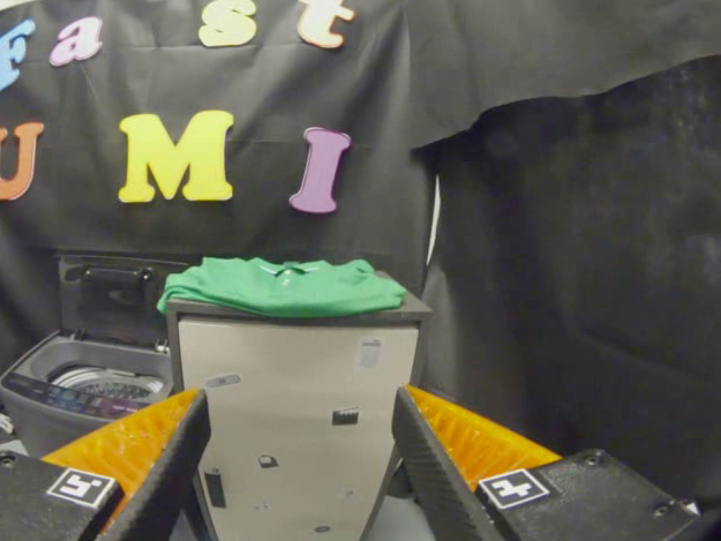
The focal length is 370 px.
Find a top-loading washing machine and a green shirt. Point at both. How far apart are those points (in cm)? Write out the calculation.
Top-loading washing machine: pixel (83, 395), depth ≈ 57.6 cm
Green shirt: pixel (284, 285), depth ≈ 57.8 cm
Offset in the image plane ≈ 48.3 cm
Depth offset = 57.8 − 57.6 = 0.2 cm
Distance = √(offset in the image plane² + depth offset²) = √(48.3² + 0.2²) = 48.3 cm
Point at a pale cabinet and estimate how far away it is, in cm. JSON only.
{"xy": [298, 430], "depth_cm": 54.2}
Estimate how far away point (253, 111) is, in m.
1.073
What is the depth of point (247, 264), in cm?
69.3
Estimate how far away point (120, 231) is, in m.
1.073
